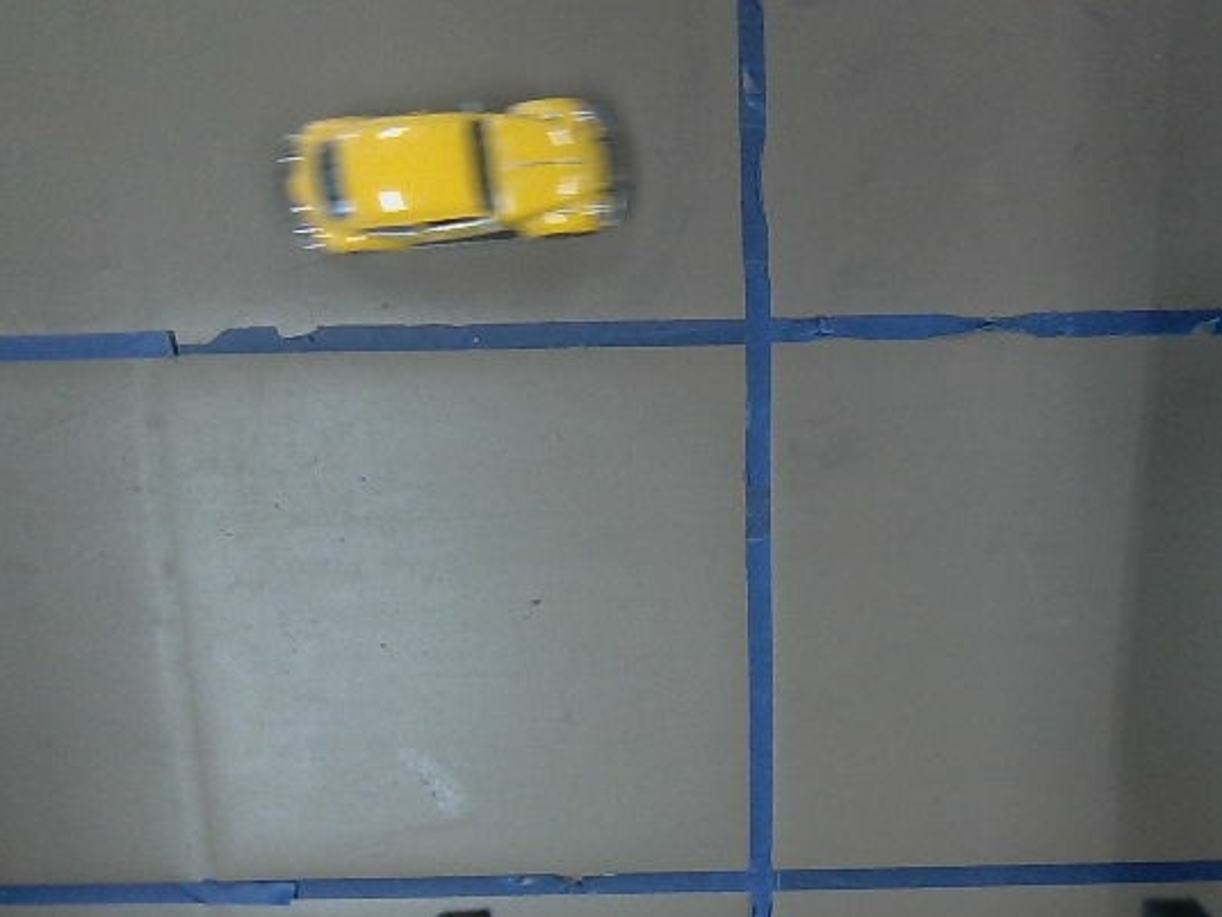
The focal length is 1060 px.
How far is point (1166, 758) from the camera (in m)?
0.461
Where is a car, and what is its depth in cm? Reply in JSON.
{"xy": [527, 169], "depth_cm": 38.9}
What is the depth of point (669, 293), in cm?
41.8
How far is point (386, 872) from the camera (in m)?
0.470
